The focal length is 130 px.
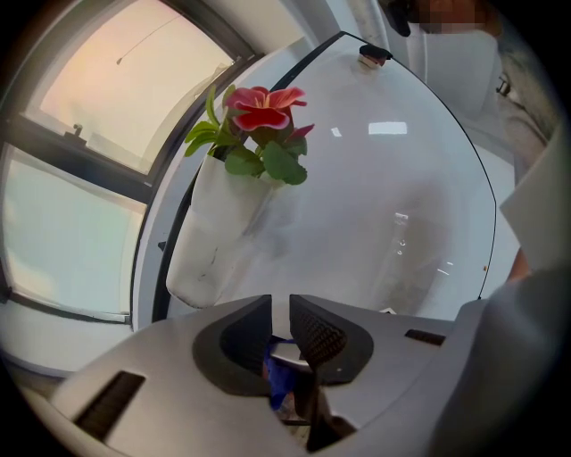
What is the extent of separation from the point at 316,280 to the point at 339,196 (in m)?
0.130

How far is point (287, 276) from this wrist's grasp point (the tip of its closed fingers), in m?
0.081

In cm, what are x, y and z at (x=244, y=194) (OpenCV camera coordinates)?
(-3.3, -2.8, 10.7)

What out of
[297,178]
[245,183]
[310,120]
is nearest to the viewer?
[297,178]

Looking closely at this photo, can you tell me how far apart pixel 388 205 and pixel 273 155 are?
8.68 inches

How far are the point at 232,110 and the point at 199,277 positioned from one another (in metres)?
0.142

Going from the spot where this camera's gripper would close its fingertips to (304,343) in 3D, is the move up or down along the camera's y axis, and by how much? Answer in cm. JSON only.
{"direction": "down", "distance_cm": 3.6}

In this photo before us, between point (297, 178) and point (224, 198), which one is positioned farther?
point (224, 198)

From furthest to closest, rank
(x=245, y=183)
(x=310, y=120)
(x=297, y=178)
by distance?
1. (x=310, y=120)
2. (x=245, y=183)
3. (x=297, y=178)

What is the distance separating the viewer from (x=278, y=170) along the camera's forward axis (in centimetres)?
6.9

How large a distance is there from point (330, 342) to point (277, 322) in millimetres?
165

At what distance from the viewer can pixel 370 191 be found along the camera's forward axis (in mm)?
190

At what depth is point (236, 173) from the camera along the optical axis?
0.073m

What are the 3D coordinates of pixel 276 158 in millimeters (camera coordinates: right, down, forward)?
(-4, -38, 68)

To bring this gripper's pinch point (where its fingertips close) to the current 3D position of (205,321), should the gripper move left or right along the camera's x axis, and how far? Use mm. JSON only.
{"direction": "left", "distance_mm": 50}

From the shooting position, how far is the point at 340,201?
189mm

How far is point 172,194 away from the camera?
0.271 m

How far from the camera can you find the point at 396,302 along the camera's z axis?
0.651ft

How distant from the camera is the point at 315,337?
0.073 m

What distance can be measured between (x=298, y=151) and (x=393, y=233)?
0.211 metres

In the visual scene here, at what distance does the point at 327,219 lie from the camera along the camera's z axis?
0.618 ft

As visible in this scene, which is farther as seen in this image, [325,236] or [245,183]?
[325,236]

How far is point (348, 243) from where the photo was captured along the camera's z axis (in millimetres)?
191

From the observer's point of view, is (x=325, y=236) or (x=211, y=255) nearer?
(x=211, y=255)

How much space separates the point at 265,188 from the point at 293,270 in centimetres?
12.7

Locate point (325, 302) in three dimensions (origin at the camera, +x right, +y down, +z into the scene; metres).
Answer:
(0.029, 0.052, 0.086)

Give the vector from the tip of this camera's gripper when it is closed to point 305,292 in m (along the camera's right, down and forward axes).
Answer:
(0.024, 0.044, 0.082)
